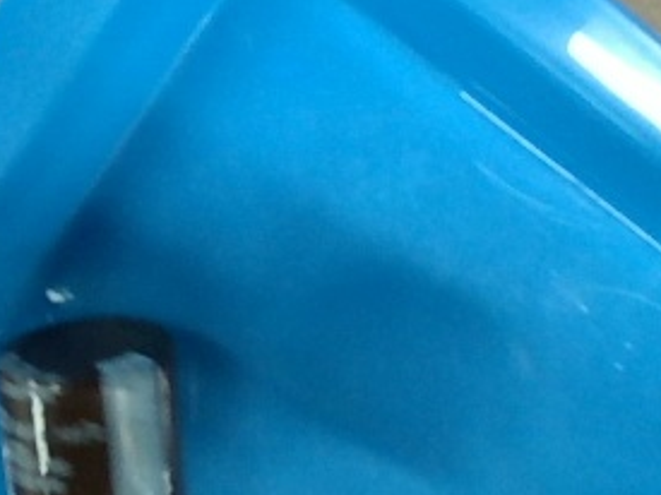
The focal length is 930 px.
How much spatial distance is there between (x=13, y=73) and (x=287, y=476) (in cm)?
9.3

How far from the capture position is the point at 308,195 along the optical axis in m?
0.165

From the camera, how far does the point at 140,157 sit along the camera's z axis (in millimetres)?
161

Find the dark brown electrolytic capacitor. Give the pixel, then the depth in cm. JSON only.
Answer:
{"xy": [90, 474], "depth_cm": 14.8}

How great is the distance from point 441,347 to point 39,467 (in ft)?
0.240

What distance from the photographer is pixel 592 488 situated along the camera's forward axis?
0.604ft

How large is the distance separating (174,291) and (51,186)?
0.031 meters

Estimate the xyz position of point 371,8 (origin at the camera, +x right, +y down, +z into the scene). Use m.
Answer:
(0.007, -0.039, 0.151)

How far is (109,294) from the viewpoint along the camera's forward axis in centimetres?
16.9

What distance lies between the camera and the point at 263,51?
15.6 cm

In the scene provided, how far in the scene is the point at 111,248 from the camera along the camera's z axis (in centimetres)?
16.6

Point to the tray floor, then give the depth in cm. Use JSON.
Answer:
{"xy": [546, 443], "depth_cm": 18.1}

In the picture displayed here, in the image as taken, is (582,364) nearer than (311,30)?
No

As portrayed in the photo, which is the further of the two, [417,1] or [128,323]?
[128,323]

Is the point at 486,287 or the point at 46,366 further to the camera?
the point at 486,287

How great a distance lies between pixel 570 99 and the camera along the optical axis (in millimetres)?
136

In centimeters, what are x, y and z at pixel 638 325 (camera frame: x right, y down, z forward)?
(5.8, 1.5, 17.3)

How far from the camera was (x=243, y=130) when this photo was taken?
161 mm

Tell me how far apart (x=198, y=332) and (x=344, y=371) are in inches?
1.11
